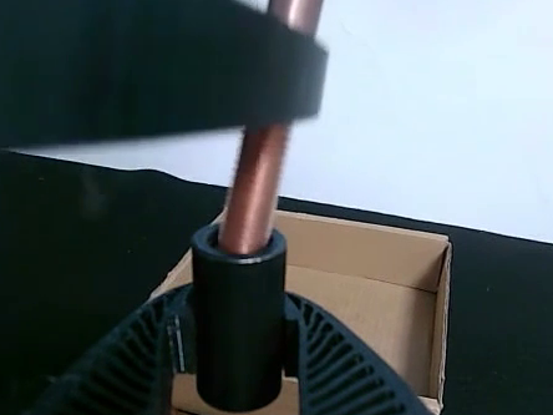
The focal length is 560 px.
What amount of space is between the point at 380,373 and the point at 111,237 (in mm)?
373

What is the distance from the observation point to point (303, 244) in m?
0.40

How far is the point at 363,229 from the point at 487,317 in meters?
0.10

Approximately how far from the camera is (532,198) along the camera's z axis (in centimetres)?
43.6

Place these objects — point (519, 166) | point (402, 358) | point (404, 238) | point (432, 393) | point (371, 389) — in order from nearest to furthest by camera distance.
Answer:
point (371, 389)
point (432, 393)
point (402, 358)
point (404, 238)
point (519, 166)

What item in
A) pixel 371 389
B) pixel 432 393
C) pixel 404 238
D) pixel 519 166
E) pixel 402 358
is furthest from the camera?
pixel 519 166

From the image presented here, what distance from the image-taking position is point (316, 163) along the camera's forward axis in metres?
0.49

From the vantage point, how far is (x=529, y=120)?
0.41m

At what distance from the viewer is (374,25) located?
1.389 feet

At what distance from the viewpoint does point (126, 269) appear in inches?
15.78

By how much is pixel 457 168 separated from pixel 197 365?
37.0 cm

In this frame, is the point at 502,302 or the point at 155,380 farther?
the point at 502,302

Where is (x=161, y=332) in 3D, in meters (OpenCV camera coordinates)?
(-0.022, 0.024, 0.109)

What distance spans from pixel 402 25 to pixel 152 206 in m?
0.25

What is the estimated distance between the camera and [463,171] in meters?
0.45

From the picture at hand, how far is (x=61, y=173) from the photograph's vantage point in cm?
54.7

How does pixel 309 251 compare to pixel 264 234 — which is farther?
pixel 309 251

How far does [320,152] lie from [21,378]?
0.29 metres

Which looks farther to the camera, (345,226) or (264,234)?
(345,226)

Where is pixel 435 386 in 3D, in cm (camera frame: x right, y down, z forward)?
(7.6, 8.6, 27.1)

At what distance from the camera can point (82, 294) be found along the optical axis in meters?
0.37

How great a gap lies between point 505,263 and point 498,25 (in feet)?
0.56

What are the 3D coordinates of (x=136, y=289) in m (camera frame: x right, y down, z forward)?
(-0.095, 0.056, 0.379)
